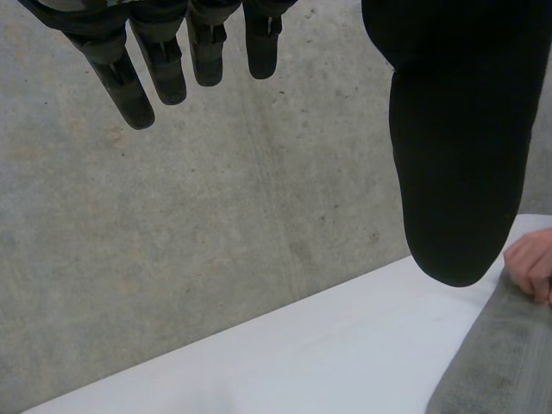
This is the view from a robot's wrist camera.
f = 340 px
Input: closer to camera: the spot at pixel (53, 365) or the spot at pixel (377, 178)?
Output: The spot at pixel (53, 365)
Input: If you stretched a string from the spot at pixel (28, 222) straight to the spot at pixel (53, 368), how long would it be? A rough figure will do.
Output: 255 millimetres
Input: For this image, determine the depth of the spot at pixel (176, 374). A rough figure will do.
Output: 555 millimetres
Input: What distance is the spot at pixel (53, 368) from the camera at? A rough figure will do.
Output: 578 millimetres
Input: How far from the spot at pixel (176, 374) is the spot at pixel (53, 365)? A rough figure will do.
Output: 221 millimetres
